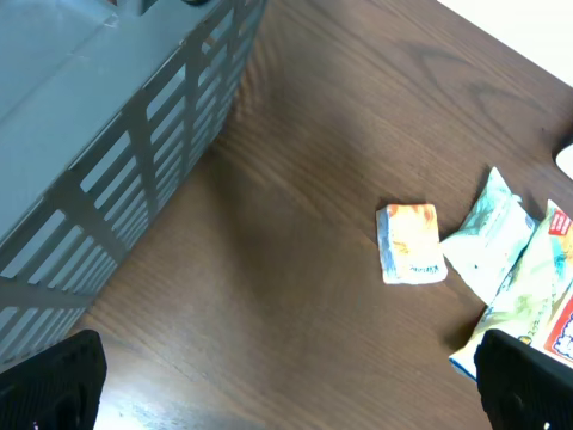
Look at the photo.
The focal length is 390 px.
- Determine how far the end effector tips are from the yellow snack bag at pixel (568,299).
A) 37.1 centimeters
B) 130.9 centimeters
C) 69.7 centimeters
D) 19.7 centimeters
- A
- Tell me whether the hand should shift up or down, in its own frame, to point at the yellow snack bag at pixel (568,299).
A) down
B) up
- A
